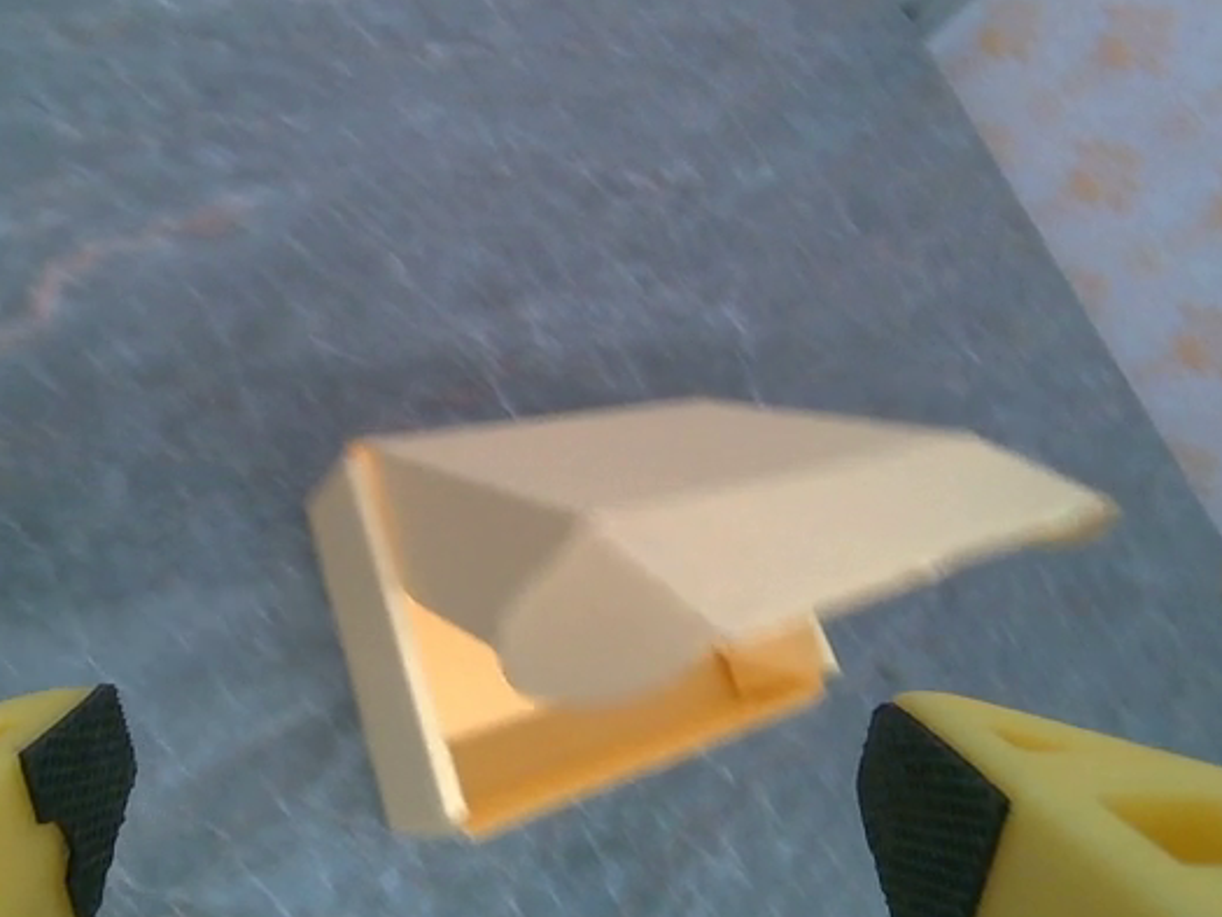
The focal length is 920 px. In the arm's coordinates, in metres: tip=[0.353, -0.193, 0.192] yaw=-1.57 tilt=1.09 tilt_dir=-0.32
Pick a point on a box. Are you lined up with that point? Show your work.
Box: at (635, 603)
Going straight down, the gripper lands at: (146, 861)
Error right in the picture ≈ 0.052 m
Error up in the picture ≈ 0.035 m
Picture right, in the arm's axes = (cos(yaw), sin(yaw)) = (cos(-1.57), sin(-1.57)) = (0.001, -1.000)
Picture up, in the arm's axes = (-sin(yaw), cos(yaw)) = (1.000, 0.001)
Move = error right × picture right + error up × picture up = 0.052 × (0.001, -1.000) + 0.035 × (1.000, 0.001) = (0.035, -0.052) m
Goal = tip + move = (0.353, -0.193) + (0.035, -0.052) = (0.388, -0.245) m
Distance to move = √(0.035² + (-0.052)²) = 0.063 m
Lined up (within 0.02 m)? 0.063 ≥ 0.02, so no
